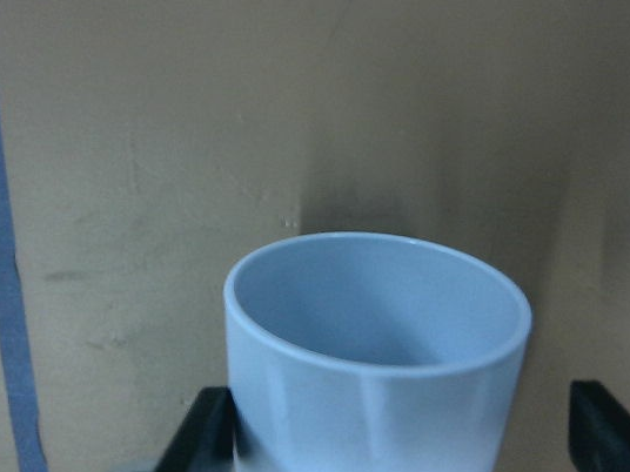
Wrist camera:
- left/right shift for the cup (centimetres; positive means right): -0.6
